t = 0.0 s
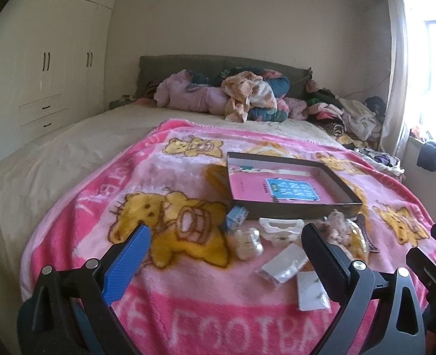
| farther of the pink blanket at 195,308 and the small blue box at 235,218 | small blue box |
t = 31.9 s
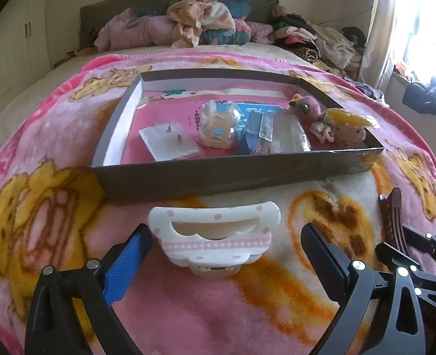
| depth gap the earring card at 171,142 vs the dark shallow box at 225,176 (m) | 0.04 |
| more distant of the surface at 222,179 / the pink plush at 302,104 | pink plush at 302,104 |
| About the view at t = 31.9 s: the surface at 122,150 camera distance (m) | 0.17 |
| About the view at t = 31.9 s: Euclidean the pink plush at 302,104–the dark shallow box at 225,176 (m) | 0.14 |
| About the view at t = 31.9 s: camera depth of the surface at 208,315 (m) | 0.08 |
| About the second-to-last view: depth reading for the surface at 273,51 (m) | 1.86 |
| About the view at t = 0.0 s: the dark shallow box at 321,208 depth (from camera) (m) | 0.31 |
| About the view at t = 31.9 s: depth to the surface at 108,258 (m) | 0.07 |
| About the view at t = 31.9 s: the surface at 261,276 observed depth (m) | 0.10 |
